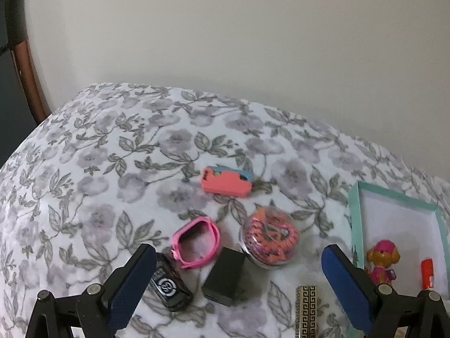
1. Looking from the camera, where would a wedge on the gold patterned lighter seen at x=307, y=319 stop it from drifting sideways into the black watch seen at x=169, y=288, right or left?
Left
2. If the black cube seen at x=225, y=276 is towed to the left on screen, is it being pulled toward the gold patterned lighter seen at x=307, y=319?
No
